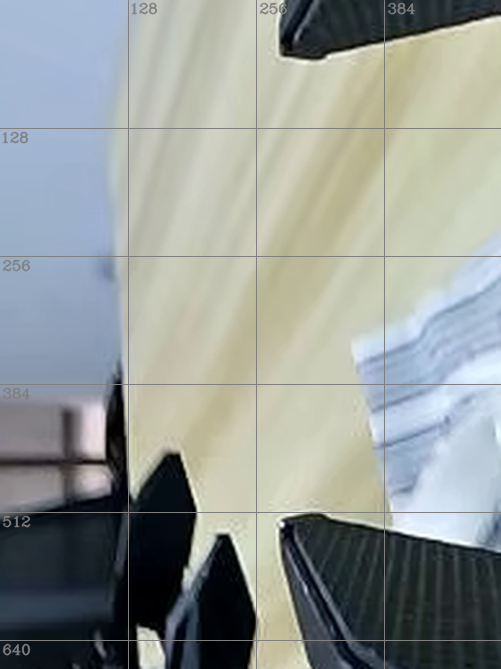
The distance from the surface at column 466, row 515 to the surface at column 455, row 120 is 15 centimetres.
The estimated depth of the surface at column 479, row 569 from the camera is 9 centimetres.
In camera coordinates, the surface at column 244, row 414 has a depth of 51 centimetres.
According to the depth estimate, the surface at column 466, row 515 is 28 centimetres from the camera.
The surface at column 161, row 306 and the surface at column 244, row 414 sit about 23 centimetres from each other.
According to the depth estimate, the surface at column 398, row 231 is 34 centimetres from the camera.
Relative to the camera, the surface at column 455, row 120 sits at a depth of 31 centimetres.
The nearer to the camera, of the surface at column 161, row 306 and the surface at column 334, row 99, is the surface at column 334, row 99.
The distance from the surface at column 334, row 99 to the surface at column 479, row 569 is 35 centimetres.
